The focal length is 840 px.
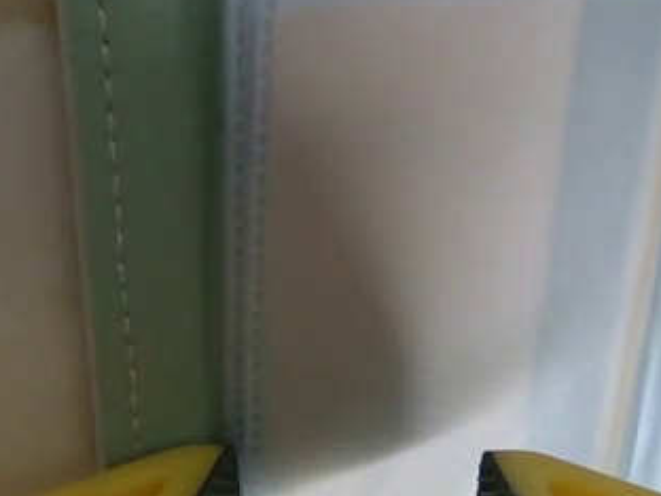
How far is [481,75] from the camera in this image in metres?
0.092

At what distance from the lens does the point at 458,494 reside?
0.377 ft

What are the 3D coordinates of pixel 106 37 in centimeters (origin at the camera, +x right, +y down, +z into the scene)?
(-2.0, -1.9, 7.5)

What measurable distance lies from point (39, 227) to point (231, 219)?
0.061 ft

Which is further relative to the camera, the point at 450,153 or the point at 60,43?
the point at 450,153

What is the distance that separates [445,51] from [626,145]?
1.27 inches

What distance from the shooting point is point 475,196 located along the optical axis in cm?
9.8

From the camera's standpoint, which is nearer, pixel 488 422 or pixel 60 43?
pixel 60 43

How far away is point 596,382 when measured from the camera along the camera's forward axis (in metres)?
0.121

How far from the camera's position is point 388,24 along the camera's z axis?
0.085 meters

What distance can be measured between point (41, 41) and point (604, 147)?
0.225ft

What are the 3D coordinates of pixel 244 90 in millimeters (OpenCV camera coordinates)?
(-8, -15, 81)

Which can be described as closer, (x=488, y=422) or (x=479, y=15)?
(x=479, y=15)

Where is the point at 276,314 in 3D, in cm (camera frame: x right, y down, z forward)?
(-0.6, 0.7, 9.1)

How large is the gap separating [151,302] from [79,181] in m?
0.015

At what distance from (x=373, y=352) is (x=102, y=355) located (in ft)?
0.102

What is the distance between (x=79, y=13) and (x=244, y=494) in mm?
57

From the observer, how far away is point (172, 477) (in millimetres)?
84

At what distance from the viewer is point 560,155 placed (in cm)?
10.2

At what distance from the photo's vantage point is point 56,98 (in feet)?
0.247

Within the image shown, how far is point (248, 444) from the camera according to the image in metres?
0.096
